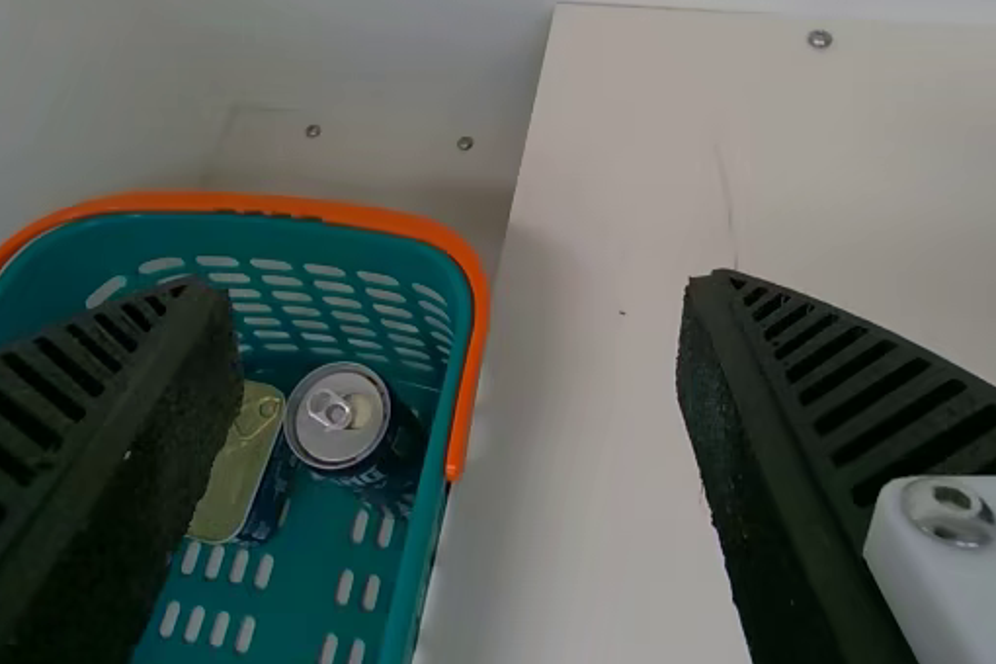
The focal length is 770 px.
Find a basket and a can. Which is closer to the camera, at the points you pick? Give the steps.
Basket: pixel (303, 620), depth ~ 47.7 cm
Can: pixel (350, 432), depth ~ 37.6 cm
Depths: 37.6 < 47.7
Answer: can
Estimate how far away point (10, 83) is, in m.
0.485
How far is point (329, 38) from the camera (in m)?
0.587
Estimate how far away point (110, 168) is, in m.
0.576
